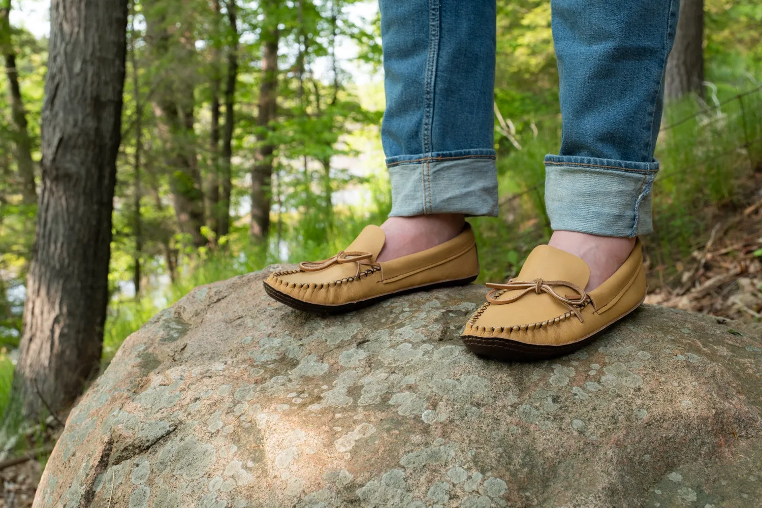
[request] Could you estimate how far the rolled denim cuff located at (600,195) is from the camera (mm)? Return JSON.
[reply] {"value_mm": 858}
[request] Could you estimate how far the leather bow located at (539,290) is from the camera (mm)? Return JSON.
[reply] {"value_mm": 834}
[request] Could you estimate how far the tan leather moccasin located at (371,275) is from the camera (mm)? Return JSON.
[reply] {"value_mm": 977}
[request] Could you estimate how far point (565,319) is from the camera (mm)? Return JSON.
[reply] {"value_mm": 813}
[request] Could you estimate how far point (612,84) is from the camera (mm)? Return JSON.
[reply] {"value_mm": 831}
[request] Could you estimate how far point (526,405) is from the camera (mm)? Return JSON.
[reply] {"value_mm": 769}
